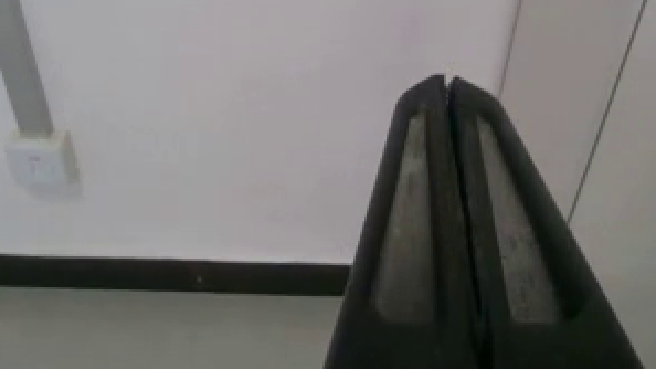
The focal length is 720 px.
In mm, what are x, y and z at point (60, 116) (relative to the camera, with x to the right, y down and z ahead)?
(-242, -64, 676)

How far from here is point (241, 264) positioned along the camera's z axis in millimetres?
809

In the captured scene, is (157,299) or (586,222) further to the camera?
(157,299)

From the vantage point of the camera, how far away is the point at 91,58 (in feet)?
2.07

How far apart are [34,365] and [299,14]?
1.550ft

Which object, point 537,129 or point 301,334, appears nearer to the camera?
point 537,129

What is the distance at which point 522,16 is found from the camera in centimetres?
56.9

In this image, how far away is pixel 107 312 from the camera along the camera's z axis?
0.82 metres

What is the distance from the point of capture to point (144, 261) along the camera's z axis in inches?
31.71

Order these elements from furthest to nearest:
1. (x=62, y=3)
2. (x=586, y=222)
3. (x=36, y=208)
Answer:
(x=36, y=208)
(x=62, y=3)
(x=586, y=222)

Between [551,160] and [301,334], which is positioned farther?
[301,334]

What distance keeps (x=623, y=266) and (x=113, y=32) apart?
0.44m

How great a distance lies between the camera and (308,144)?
0.69m

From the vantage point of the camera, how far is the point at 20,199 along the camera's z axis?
752 mm

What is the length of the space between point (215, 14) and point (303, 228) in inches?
10.53

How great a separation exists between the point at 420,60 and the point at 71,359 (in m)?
0.48

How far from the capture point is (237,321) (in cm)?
81.9

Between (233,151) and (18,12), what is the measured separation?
0.22m

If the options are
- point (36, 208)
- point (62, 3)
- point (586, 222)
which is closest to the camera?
point (586, 222)

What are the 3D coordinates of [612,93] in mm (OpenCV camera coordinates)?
(157, -50, 385)

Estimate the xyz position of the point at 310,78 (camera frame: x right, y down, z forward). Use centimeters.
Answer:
(-1.5, -9.5, 64.0)

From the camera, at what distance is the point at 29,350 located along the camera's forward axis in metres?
0.80

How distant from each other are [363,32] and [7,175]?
381 millimetres
